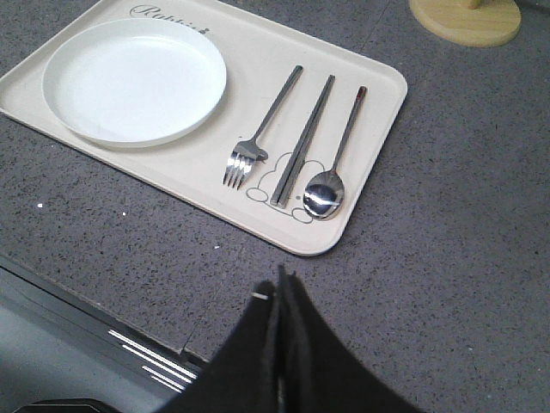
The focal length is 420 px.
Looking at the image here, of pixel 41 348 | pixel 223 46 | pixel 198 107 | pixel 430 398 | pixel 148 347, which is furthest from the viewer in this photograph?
pixel 41 348

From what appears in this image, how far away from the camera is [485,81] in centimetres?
50.7

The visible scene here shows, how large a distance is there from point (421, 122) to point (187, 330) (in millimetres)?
322

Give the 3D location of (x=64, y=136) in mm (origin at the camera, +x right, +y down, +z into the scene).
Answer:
(-201, -58, 411)

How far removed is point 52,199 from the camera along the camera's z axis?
0.378 metres

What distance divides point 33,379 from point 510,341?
3.494 ft

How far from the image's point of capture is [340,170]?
1.376ft

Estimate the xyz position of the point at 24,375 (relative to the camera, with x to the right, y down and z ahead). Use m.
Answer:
(-0.593, 0.428, 1.020)

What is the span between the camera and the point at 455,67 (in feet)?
1.695

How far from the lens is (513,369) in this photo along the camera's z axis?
329mm

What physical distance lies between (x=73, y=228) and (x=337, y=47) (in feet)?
1.134

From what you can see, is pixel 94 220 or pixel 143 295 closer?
pixel 143 295

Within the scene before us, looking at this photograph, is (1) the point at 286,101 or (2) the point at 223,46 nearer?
(1) the point at 286,101

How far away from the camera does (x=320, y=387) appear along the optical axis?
0.066 metres

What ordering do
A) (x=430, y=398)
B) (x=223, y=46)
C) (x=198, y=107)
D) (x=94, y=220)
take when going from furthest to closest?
(x=223, y=46)
(x=198, y=107)
(x=94, y=220)
(x=430, y=398)

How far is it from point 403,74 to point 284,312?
18.45 inches

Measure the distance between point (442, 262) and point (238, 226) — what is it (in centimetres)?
18.1

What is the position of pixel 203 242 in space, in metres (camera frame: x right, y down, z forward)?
(-0.060, 0.040, 0.367)

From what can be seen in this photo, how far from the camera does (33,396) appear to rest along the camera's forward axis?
1.001 metres

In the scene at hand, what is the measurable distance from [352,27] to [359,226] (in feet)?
0.951

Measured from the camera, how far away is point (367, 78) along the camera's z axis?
0.491 m

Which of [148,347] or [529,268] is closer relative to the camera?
[148,347]

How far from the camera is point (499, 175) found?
0.431m
